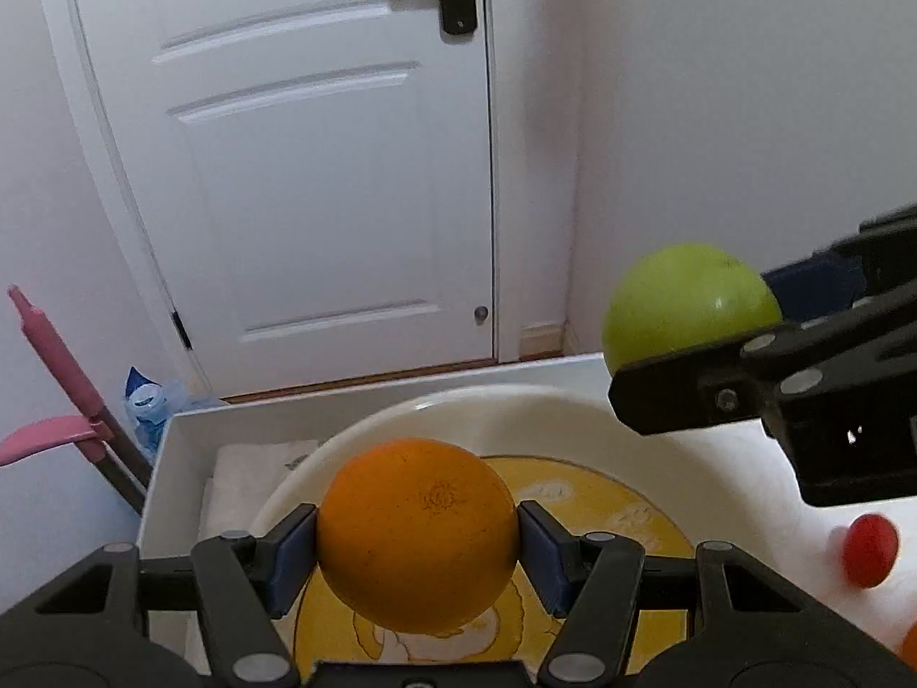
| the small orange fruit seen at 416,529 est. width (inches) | 2 |
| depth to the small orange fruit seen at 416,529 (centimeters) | 12 |
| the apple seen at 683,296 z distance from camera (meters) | 0.12 |
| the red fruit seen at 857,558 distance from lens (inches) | 6 |
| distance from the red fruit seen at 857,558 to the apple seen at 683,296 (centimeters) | 16 |
